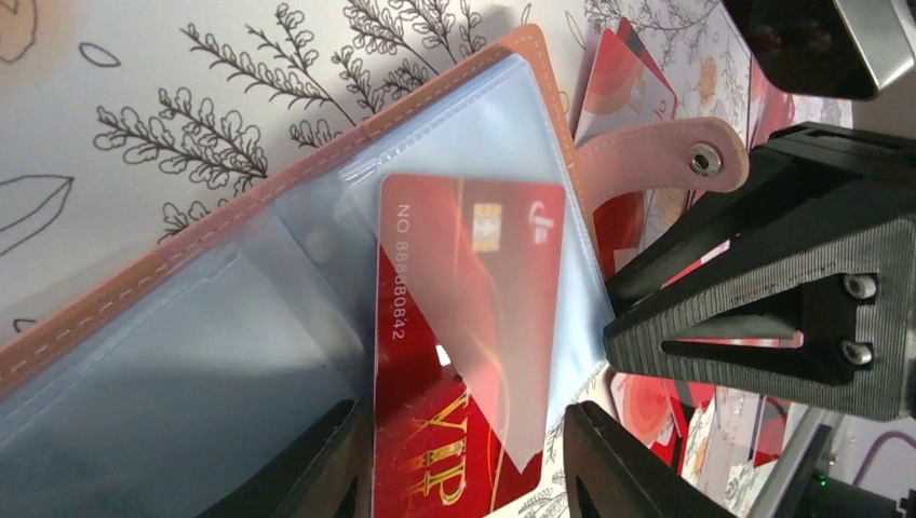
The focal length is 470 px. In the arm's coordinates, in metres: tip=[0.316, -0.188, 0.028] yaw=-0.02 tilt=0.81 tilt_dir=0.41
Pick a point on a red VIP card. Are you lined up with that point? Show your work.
Red VIP card: pixel (469, 231)
Spot straight below the gripper: (431, 407)
Offset right in the image ~ 0.010 m
Offset up in the image ~ 0.039 m
Image right, in the arm's axes = (cos(yaw), sin(yaw)) = (cos(-0.02), sin(-0.02)) = (1.000, -0.020)
Image up, in the arm's axes = (-sin(yaw), cos(yaw)) = (0.020, 1.000)
Move = offset right * image right + offset up * image up = 0.010 * (1.000, -0.020) + 0.039 * (0.020, 1.000) = (0.011, 0.039) m
New position = tip + move = (0.316, -0.188) + (0.011, 0.039) = (0.327, -0.149) m
Distance to move = sqrt(0.011**2 + 0.039**2) = 0.041 m
Lined up (within 0.02 m)? 0.041 >= 0.02, so no
